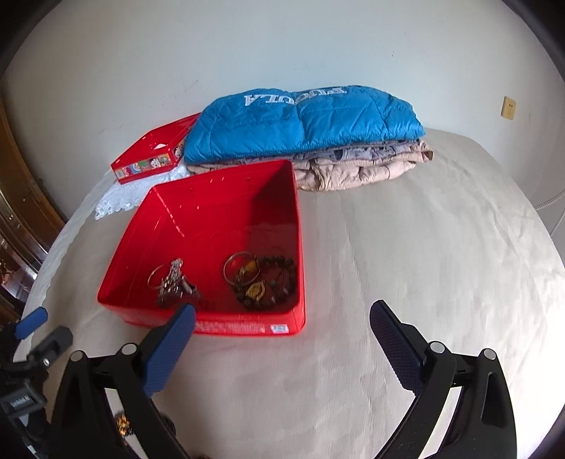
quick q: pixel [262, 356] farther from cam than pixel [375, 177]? no
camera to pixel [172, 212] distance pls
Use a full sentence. The depth of pixel [172, 212] is 373 mm.
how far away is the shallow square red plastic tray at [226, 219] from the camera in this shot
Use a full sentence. The shallow square red plastic tray at [226, 219] is at a depth of 342 mm.
